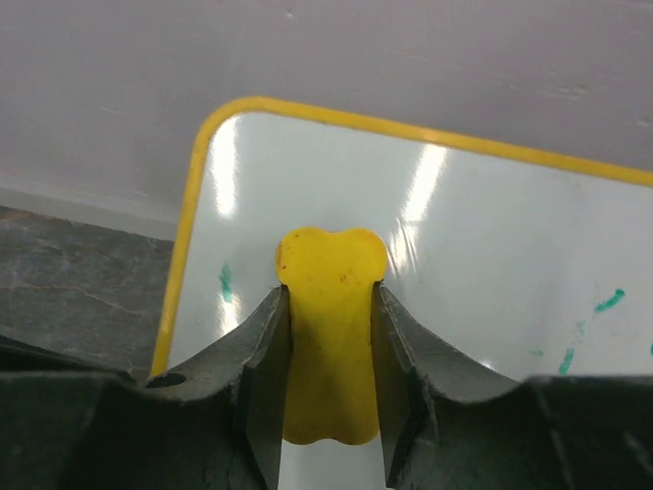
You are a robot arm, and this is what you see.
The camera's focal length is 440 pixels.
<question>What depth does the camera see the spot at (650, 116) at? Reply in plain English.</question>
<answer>In this image, the depth of the spot at (650, 116) is roughly 259 millimetres.</answer>
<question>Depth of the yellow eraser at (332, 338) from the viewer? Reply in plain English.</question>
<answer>The distance between the lens and the yellow eraser at (332, 338) is 144 millimetres.</answer>
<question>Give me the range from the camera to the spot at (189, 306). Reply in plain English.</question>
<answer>The estimated depth of the spot at (189, 306) from the camera is 184 millimetres.</answer>
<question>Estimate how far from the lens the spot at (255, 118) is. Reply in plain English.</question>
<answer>In camera coordinates, the spot at (255, 118) has a depth of 181 millimetres.</answer>
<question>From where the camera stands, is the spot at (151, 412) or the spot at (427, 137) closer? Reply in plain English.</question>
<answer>When the spot at (151, 412) and the spot at (427, 137) are compared by distance to the camera, the closer is the spot at (151, 412).</answer>
